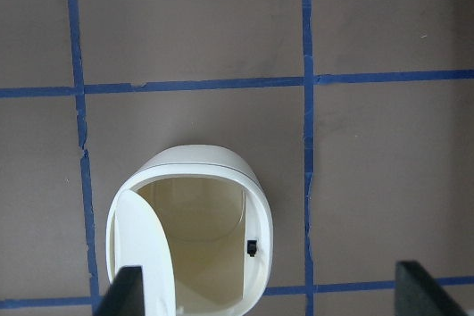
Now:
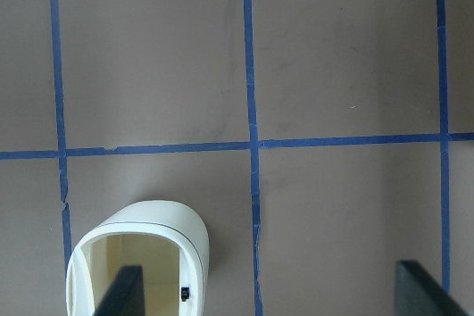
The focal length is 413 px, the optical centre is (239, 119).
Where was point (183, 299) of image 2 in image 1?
[250, 254]
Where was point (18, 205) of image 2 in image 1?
[26, 153]
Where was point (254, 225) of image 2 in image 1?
[307, 173]
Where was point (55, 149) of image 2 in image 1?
[71, 85]
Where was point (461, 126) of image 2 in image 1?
out of view
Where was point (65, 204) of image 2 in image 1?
[84, 151]
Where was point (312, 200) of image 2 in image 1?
[373, 144]
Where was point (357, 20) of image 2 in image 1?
out of view
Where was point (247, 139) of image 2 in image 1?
[301, 74]
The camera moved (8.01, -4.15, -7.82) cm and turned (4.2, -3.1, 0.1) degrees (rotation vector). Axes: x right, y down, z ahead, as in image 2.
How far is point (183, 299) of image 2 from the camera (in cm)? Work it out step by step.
Match in image 1: (250, 254)
Lens distortion: small
Without the rotation = (250, 254) rotated by (-4.2, 3.1, -0.1) degrees = (273, 289)
Disparity in x = 273 - 183 = 90 px
Pixels from centre = 273 - 239 = 34 px
Depth = (focal length · move right - pixels from centre · move ahead) / disparity = (413 · 8.01 - 34 · (-7.82)) / 90 = (3308.13 - (-265.88)) / 90 = 3574.01 / 90 = 39.7 cm
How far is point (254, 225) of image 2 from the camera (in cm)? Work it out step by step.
Match in image 1: (307, 173)
Lens distortion: small
Without the rotation = (307, 173) rotated by (-4.2, 3.1, -0.1) degrees = (331, 205)
Disparity in x = 331 - 254 = 77 px
Pixels from centre = 331 - 239 = 92 px
Depth = (focal length · move right - pixels from centre · move ahead) / disparity = (413 · 8.01 - 92 · (-7.82)) / 77 = (3308.13 - (-719.44)) / 77 = 4027.57 / 77 = 52.3 cm
